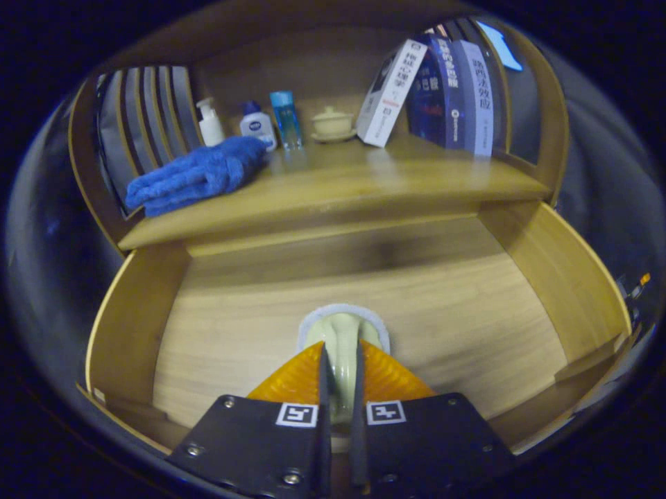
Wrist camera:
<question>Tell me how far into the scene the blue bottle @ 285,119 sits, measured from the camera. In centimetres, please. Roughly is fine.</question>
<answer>Approximately 34 cm.</answer>
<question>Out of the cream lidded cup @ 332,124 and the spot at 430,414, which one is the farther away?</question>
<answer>The cream lidded cup @ 332,124 is further.</answer>
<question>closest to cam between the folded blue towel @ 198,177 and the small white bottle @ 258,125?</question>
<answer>That would be the folded blue towel.</answer>
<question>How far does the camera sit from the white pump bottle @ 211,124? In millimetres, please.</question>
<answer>The camera is 337 mm from the white pump bottle @ 211,124.</answer>
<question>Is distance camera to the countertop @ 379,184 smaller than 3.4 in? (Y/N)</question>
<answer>N.</answer>
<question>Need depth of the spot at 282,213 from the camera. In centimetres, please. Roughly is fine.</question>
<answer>19 cm.</answer>
